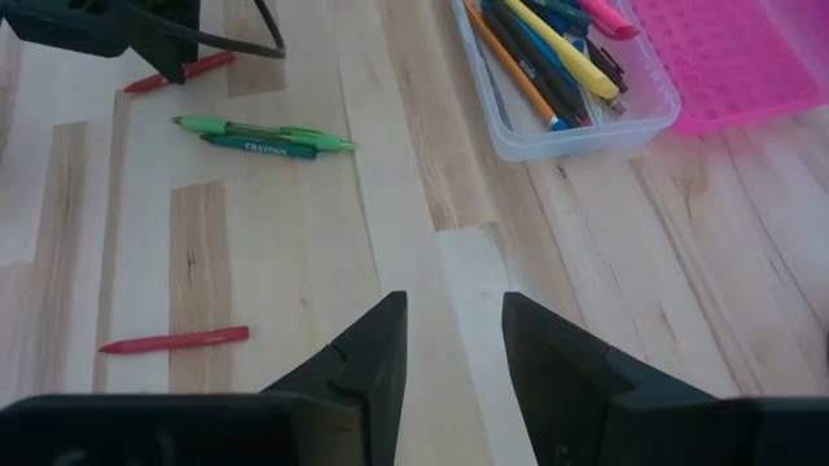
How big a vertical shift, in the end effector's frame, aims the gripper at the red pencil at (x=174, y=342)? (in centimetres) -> down by 9.3
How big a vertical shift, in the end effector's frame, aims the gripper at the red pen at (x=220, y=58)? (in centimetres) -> up by 7.3
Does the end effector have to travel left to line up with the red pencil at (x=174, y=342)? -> Yes
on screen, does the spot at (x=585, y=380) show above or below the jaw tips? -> Below
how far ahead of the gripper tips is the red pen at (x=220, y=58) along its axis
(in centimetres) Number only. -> 27.5
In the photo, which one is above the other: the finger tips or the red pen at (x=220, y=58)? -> The red pen at (x=220, y=58)
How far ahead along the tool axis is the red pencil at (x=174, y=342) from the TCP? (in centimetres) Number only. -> 12.0
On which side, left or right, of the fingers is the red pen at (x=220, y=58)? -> left
